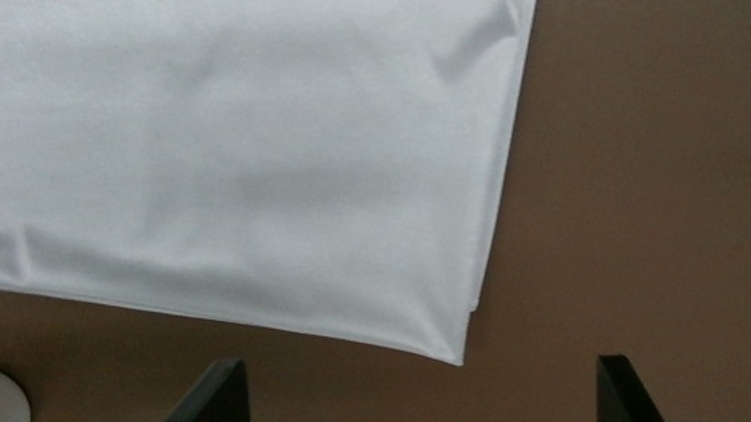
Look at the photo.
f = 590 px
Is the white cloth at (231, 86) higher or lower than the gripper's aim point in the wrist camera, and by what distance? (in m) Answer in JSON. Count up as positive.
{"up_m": 0.074}
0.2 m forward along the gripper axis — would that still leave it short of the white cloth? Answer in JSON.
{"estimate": true}
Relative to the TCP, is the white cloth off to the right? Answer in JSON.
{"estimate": false}
